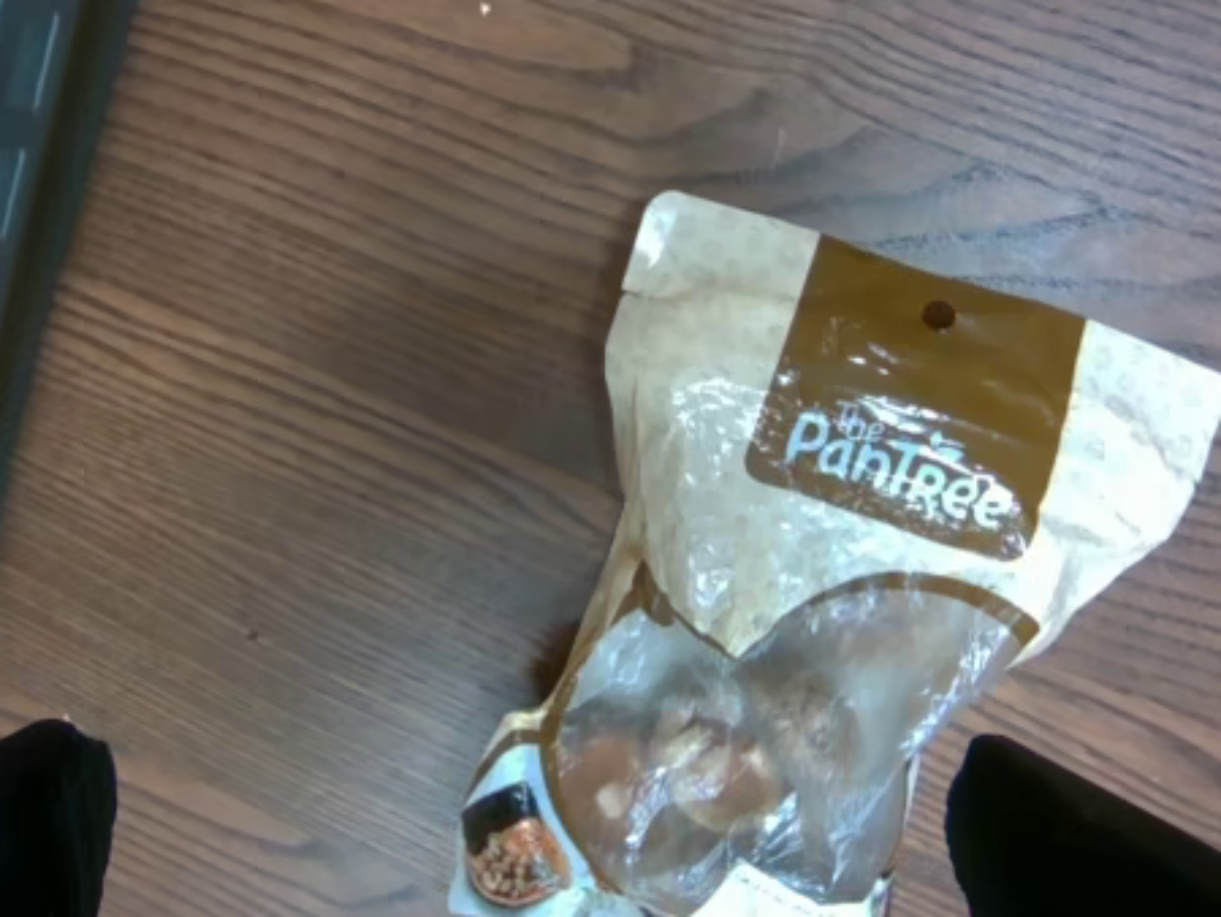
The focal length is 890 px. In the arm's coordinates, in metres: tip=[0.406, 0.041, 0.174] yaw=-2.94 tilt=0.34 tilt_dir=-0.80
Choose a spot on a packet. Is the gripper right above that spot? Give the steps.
Packet: pixel (913, 449)
Where the gripper would land: (622, 485)
Error right in the image ~ 0.071 m
Error up in the image ~ 0.018 m
Image right, in the arm's axes = (cos(yaw), sin(yaw)) = (cos(-2.94), sin(-2.94)) = (-0.980, -0.200)
Image up, in the arm's axes = (-sin(yaw), cos(yaw)) = (0.200, -0.980)
Move = error right * image right + error up * image up = 0.071 * (-0.980, -0.200) + 0.018 * (0.200, -0.980) = (-0.066, -0.032) m
New position = tip + move = (0.406, 0.041) + (-0.066, -0.032) = (0.340, 0.009) m
Length of the move = sqrt((-0.066)**2 + (-0.032)**2) = 0.073 m
Lined up (within 0.02 m)? 0.073 >= 0.02, so no
